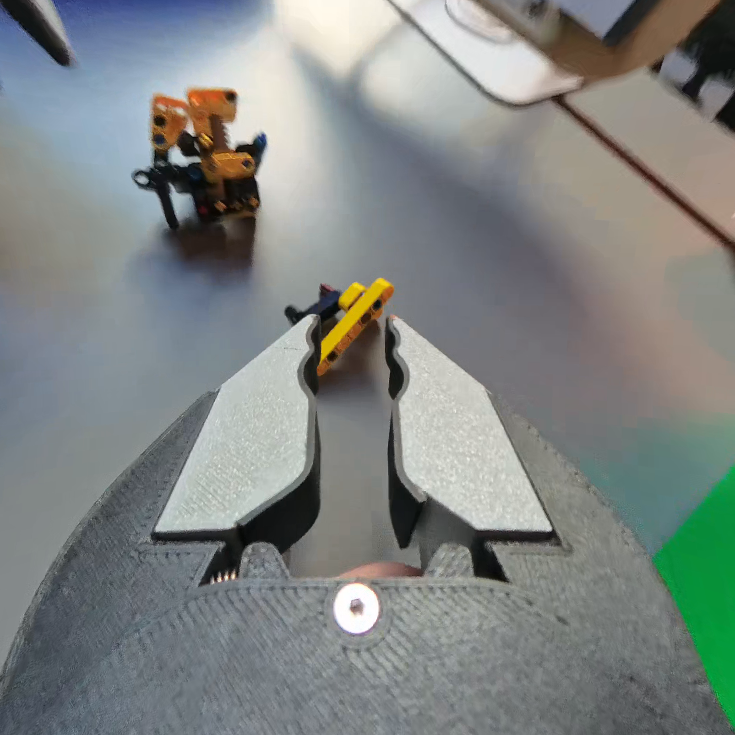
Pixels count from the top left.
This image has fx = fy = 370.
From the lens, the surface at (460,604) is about 52 millimeters away.
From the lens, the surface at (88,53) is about 222 millimeters away.
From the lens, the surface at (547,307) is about 231 millimeters away.
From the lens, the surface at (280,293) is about 190 millimeters away.
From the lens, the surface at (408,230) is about 229 millimeters away.
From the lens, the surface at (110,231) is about 180 millimeters away.
